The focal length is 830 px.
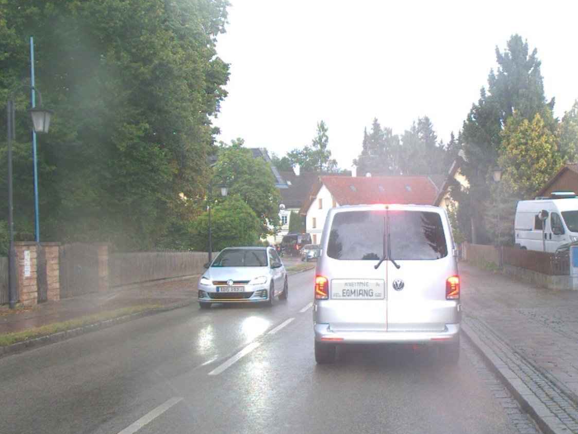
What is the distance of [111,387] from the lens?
9.10m

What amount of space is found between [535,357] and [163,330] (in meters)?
7.46

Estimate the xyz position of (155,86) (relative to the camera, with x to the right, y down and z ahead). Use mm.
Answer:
(-3940, -3687, 25523)

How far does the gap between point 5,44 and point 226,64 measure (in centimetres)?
1382

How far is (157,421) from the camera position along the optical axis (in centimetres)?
738

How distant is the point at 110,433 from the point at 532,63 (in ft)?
126

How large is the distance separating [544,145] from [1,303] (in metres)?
26.0

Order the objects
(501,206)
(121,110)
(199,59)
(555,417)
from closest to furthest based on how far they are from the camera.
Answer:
(555,417)
(121,110)
(199,59)
(501,206)

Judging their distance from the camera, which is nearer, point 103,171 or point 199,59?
point 103,171

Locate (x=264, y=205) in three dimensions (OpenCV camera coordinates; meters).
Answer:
(-1.79, -0.80, 63.25)

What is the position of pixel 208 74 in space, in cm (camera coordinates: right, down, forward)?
(-332, -569, 3560)

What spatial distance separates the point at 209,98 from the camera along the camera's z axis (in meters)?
37.4

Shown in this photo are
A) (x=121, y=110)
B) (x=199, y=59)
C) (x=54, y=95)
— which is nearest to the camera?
(x=121, y=110)

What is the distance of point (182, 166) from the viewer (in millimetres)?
32196

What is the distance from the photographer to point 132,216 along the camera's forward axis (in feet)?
99.6

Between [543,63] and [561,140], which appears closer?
[561,140]

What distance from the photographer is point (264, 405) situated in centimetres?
797

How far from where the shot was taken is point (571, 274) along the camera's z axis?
23.5 meters

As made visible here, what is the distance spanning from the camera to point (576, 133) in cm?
3706

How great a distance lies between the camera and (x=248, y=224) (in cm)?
5658

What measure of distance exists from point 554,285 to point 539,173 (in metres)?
13.8

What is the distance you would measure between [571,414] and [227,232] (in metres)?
49.9

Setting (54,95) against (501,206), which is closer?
(54,95)
